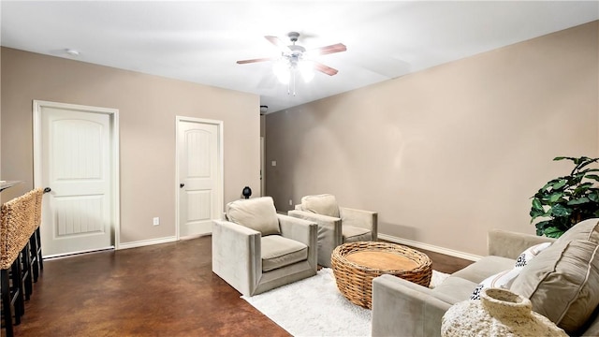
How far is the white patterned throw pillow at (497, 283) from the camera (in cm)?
133.7
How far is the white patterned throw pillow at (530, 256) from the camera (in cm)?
167.6
